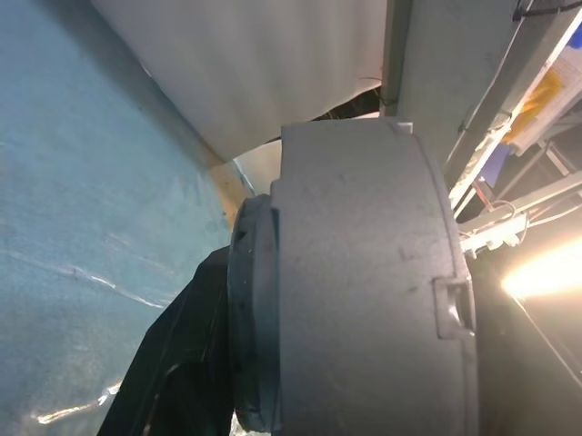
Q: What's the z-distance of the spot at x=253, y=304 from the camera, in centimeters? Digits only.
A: 6.6
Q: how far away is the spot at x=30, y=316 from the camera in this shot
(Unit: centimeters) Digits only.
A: 15.9
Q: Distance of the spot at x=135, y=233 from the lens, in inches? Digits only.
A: 11.5
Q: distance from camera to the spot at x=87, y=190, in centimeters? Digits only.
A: 25.5
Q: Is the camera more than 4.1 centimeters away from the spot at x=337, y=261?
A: Yes.
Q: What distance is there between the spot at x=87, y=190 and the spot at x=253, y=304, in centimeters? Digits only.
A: 24.0
